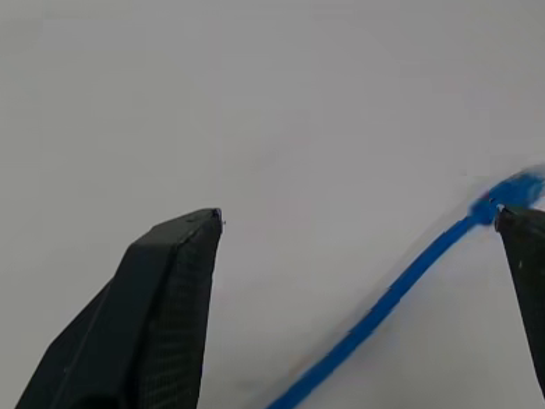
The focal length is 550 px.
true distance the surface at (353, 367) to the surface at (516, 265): 76 millimetres
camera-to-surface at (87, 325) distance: 70 millimetres
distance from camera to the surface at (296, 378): 155 millimetres
